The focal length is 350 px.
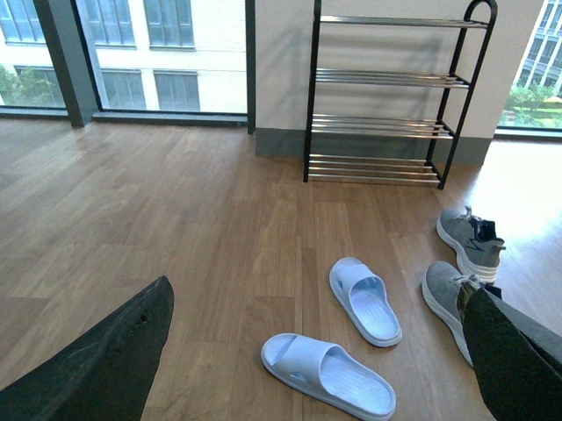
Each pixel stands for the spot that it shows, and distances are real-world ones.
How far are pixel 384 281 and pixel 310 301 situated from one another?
184mm

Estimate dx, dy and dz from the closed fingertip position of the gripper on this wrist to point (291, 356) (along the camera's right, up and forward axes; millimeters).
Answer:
(9, -215, 483)

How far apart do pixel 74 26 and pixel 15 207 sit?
93.3 cm

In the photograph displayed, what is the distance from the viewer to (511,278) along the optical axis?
2.699 ft

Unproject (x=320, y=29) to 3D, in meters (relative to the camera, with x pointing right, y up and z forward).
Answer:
(0.136, 0.625, 1.172)

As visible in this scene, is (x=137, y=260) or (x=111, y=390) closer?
(x=111, y=390)

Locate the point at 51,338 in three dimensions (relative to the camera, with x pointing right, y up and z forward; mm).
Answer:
(-442, -239, 670)

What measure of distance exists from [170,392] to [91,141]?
1.30 metres

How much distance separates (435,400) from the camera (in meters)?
0.59

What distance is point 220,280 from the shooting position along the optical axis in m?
0.81

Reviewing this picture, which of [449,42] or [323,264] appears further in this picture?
[449,42]

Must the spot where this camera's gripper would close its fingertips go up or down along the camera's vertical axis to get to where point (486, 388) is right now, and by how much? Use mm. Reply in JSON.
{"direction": "down", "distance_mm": 21}

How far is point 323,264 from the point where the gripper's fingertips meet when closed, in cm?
77.1

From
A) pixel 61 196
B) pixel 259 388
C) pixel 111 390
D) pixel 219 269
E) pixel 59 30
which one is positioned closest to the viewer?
pixel 111 390

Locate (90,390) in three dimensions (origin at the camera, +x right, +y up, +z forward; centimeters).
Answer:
(-3.5, -3.3, 6.4)

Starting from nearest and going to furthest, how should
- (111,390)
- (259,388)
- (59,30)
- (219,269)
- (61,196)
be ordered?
(111,390)
(259,388)
(219,269)
(61,196)
(59,30)

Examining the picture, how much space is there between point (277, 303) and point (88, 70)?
1558 millimetres

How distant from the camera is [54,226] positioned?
3.263ft

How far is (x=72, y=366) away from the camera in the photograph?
0.213 feet

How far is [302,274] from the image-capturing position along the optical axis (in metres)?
0.83

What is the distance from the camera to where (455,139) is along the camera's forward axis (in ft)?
4.01

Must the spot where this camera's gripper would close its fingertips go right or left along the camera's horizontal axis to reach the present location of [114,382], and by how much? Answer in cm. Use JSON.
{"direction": "left", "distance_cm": 4.3}

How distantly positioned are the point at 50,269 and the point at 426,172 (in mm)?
1226

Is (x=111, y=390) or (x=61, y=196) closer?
(x=111, y=390)

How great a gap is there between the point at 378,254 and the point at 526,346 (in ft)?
2.78

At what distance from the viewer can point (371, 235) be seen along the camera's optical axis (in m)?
0.96

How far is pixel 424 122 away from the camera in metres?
1.31
